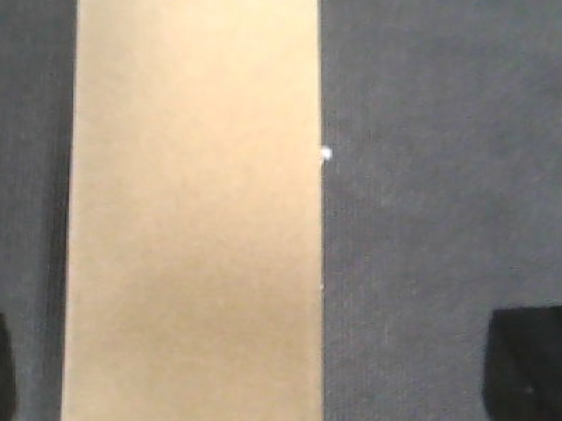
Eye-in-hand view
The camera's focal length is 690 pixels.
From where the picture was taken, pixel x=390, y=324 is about 30.9 cm away.
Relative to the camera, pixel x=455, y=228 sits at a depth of 31.6 cm.
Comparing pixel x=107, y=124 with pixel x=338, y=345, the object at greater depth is pixel x=338, y=345.
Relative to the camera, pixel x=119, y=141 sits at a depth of 15.5 cm.
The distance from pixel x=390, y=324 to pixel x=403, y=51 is 12.3 cm.
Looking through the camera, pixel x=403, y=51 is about 32.0 cm away.
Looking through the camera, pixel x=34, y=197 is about 29.8 cm away.
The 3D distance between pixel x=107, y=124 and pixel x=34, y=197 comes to 15.8 cm.
